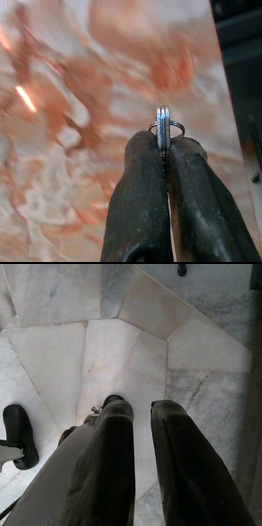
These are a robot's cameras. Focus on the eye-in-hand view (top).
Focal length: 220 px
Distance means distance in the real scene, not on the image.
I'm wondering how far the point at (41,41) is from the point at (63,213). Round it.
Roughly 0.24 m.
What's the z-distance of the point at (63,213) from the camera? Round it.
Depth: 0.33 m.
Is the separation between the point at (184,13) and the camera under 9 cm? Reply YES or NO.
NO
